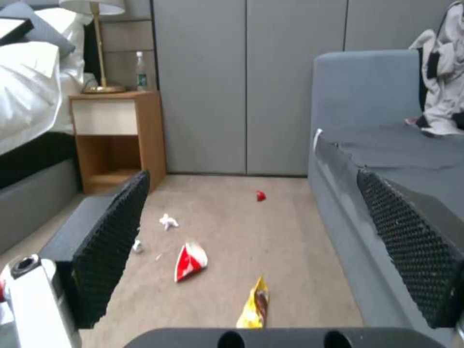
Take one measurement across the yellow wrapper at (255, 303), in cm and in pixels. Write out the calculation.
Actual span ~ 5.9 cm
Endpoints: (247, 300), (267, 309)
Span in pixels = sqrt((267 - 247)**2 + (309 - 300)**2) = 22 px
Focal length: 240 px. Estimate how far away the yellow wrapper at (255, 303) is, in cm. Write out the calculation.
Depth = focal length * actual span / span in pixels = 240 * 5.9 / 22 = 64.4 cm
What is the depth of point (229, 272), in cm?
78.1
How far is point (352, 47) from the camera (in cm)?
126.7
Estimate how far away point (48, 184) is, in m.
1.120
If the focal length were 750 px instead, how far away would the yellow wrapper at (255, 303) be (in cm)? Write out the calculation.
Depth = focal length * actual span / span in pixels = 750 * 5.9 / 22 = 201.1 cm
